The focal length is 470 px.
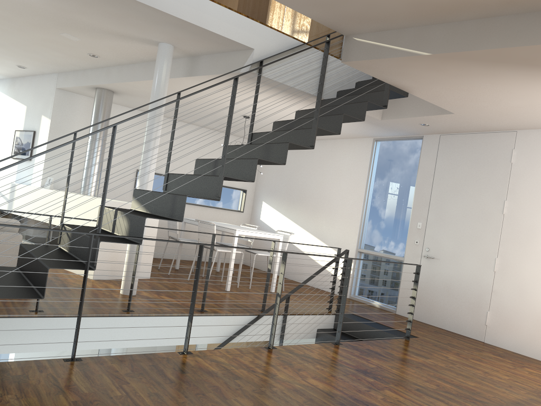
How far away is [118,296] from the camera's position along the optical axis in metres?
4.31

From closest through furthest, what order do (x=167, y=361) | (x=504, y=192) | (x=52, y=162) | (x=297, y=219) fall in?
(x=167, y=361), (x=504, y=192), (x=52, y=162), (x=297, y=219)

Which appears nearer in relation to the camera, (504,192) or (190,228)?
(504,192)

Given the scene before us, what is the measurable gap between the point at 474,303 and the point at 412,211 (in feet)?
4.26

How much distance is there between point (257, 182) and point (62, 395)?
645 centimetres

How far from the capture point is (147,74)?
512cm

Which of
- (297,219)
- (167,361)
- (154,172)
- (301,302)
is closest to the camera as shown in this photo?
(167,361)

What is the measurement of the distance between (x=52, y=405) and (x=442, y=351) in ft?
10.6

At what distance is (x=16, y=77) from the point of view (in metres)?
7.02

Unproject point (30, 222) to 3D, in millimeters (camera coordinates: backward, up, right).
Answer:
(-5815, -94, -2981)

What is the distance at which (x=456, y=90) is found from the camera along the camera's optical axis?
12.6ft

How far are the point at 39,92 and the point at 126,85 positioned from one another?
189 cm

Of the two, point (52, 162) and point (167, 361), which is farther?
point (52, 162)

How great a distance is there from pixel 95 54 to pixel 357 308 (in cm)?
417

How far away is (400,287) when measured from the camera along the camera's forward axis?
224 inches

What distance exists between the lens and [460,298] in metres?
5.05

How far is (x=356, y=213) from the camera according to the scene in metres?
6.41

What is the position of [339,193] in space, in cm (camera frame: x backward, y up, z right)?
(-671, 31, 99)

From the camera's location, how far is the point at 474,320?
4.90 m

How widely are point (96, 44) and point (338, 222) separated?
12.5 feet

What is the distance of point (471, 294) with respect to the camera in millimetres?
4966

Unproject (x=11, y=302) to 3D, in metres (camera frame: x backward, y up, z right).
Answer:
(-3.54, -0.66, -1.96)

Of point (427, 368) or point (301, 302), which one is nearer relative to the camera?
point (427, 368)
